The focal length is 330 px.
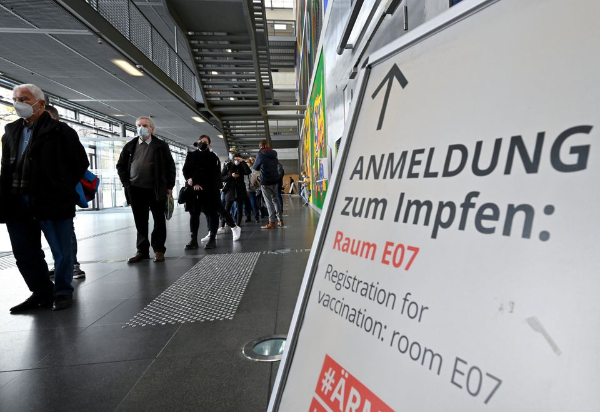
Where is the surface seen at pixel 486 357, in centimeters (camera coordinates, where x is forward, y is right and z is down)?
(50, 28, 23)

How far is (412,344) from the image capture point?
23.9 inches

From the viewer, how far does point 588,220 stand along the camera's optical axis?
1.42 feet

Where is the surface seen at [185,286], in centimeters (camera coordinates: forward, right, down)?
(265, -93, 65)

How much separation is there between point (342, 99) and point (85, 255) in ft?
12.3

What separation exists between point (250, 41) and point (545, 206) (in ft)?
28.6

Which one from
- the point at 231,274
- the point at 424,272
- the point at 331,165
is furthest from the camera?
the point at 331,165

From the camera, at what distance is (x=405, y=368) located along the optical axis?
602 mm

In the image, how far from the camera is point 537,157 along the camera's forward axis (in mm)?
508

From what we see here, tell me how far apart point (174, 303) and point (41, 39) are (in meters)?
6.14

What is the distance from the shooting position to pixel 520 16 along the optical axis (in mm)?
572

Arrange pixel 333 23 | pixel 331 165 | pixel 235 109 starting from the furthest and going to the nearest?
1. pixel 235 109
2. pixel 331 165
3. pixel 333 23

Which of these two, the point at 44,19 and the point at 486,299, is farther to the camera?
the point at 44,19

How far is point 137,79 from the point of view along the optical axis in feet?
24.5

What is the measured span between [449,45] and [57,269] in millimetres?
2597

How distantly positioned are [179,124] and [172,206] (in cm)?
929

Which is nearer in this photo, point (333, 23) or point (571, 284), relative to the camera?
point (571, 284)

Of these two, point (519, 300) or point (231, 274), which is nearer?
point (519, 300)

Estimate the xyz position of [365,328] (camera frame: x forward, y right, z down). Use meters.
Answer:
(0.71, 0.14, 0.27)

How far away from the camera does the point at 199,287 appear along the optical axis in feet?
8.55

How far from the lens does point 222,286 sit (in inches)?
103

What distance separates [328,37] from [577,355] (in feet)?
17.4

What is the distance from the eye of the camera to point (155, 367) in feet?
4.81
